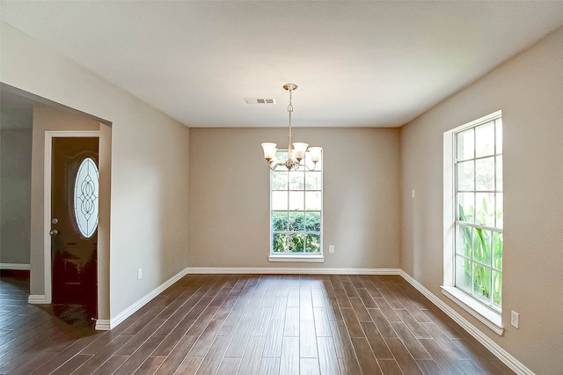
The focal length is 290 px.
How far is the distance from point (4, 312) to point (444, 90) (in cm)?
549

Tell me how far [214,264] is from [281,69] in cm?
362

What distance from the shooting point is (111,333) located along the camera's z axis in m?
2.90

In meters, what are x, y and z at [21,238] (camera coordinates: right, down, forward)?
(-4.46, 0.87, 5.04)

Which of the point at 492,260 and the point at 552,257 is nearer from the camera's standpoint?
the point at 552,257

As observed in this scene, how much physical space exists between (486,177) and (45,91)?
12.8 ft

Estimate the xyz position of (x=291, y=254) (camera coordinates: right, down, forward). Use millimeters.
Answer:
(176, 1169, 5102)

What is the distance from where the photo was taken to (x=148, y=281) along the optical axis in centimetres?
377

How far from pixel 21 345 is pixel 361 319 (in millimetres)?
3258

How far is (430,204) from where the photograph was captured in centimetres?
385

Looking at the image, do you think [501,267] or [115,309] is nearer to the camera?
[501,267]

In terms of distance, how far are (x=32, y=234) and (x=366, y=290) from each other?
438 centimetres

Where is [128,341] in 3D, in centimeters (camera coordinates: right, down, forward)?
(-142, 143, 274)

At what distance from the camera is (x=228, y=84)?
2957mm

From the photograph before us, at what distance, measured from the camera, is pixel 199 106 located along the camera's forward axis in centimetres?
380

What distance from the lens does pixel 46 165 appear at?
3.58m

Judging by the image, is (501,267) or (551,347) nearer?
(551,347)

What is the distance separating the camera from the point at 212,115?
4246 millimetres

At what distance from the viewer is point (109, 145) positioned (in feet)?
10.0

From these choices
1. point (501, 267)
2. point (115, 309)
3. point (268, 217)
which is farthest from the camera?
point (268, 217)

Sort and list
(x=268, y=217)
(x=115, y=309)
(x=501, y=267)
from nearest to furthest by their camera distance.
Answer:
(x=501, y=267) → (x=115, y=309) → (x=268, y=217)

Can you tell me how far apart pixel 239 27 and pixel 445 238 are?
10.4ft

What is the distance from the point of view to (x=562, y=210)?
1.92 metres
